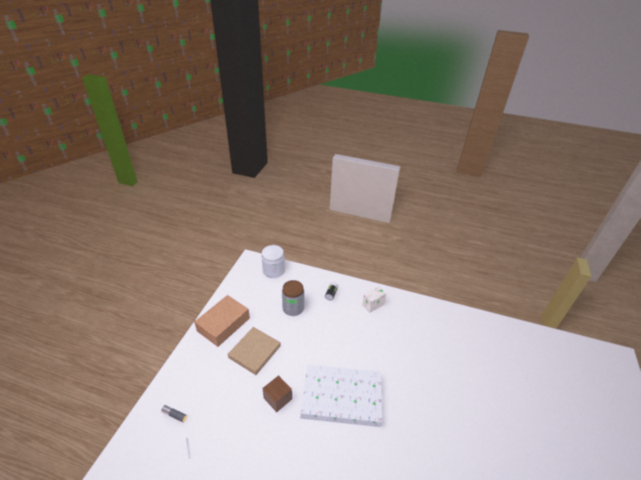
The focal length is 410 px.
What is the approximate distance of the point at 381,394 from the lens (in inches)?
45.23

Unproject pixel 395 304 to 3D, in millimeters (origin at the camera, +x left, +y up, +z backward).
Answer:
(-259, -223, -1402)

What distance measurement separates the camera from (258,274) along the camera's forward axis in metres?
1.487

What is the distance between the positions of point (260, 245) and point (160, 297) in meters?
0.766

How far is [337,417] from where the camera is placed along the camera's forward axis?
106.6cm

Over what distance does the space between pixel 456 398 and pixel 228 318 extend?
2.329 ft

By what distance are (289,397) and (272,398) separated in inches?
2.25

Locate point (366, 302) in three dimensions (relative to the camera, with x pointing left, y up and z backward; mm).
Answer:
(-154, -207, -1356)

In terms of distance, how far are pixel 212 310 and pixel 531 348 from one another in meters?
1.017

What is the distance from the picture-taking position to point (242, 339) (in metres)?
1.244

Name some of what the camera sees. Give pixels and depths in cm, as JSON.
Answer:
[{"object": "book", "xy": [342, 395], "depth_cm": 111.1}, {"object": "battery", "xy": [174, 414], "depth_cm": 106.7}, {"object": "jar", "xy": [292, 298], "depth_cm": 128.5}, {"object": "box", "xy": [222, 320], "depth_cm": 126.2}]

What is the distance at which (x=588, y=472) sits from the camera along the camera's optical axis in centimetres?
101.1

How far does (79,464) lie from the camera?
1815 mm

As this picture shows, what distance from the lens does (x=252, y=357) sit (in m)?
1.199

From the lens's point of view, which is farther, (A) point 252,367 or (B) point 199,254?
(B) point 199,254

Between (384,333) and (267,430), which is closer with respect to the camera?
(267,430)

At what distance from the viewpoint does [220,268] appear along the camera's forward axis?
9.089 feet

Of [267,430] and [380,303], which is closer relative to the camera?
[267,430]
